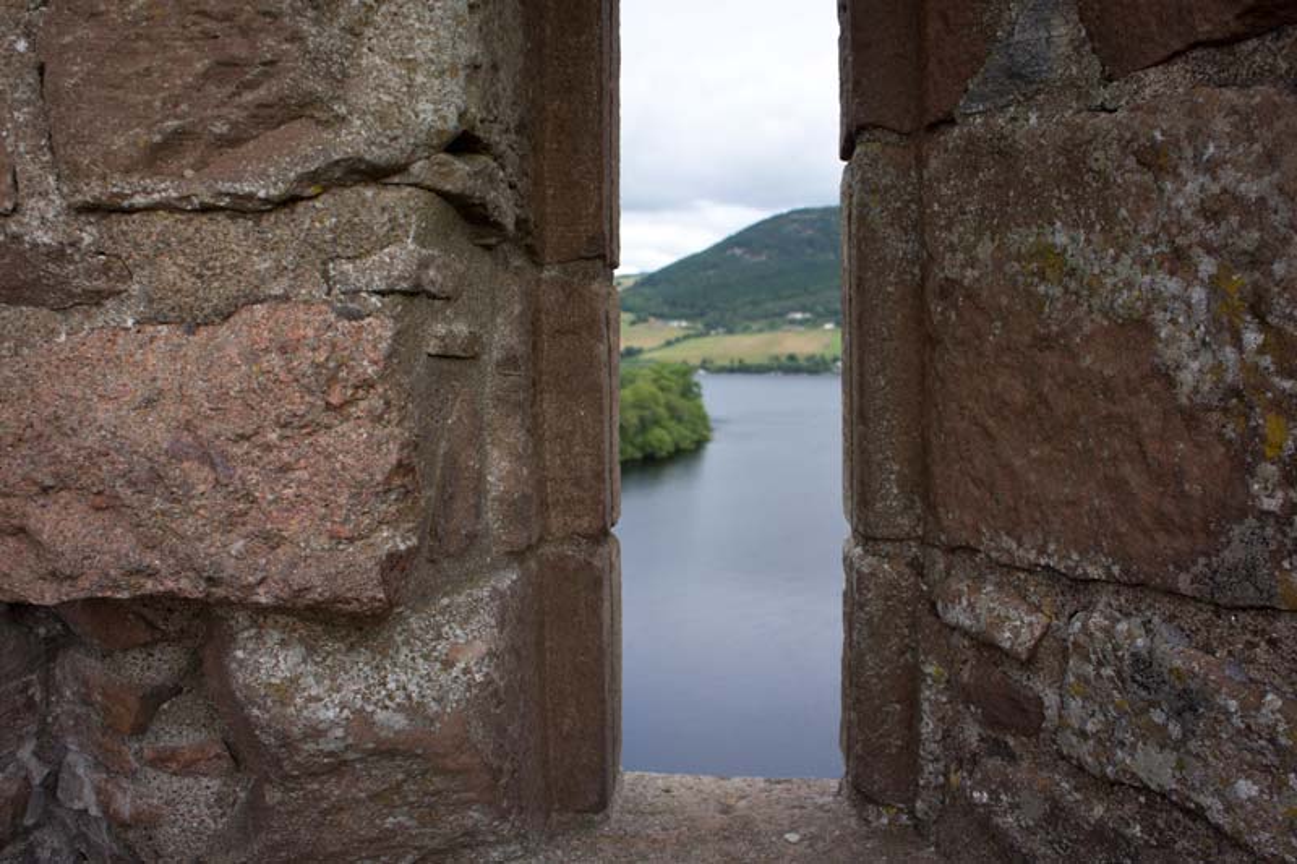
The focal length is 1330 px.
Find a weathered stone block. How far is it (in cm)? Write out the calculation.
Pixel: (882, 344)
Opposite edges: (882, 143), (886, 538)
Span in pixels = sqrt((886 - 882)^2 + (538 - 143)^2) = 395 px
True span ≈ 43.0 cm
Depth = focal length * true span / span in pixels = 1330 * 43.0 / 395 = 144.8 cm
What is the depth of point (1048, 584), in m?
1.410
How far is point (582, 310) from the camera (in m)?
1.454
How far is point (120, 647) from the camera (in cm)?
141.9
